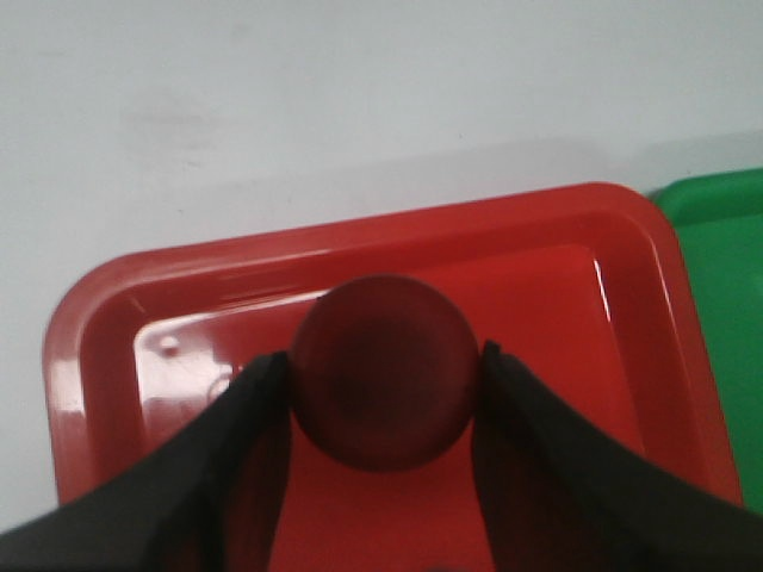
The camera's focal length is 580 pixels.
Is it the red cap at pixel (384, 371) or the red tray at pixel (572, 215) that's farther from the camera? Reply in plain English.
Answer: Between the red cap at pixel (384, 371) and the red tray at pixel (572, 215), the one lying at greater depth is the red tray.
Measure the width of the red cap at pixel (384, 371) from the image. Reply in plain English.
Answer: From the image, the width of the red cap at pixel (384, 371) is estimated at 3.7cm.
The red tray at pixel (572, 215) from the red cap at pixel (384, 371), distance? Reply in plain English.
Answer: Going straight from the red tray at pixel (572, 215) to the red cap at pixel (384, 371) covers 17.9cm.
